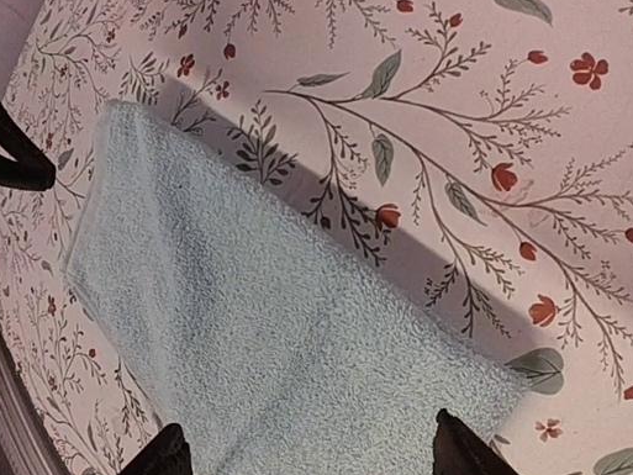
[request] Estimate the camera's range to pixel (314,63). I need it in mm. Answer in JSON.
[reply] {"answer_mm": 205}
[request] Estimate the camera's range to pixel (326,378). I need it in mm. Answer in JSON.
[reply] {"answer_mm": 177}
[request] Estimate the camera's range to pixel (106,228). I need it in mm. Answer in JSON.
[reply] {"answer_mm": 265}
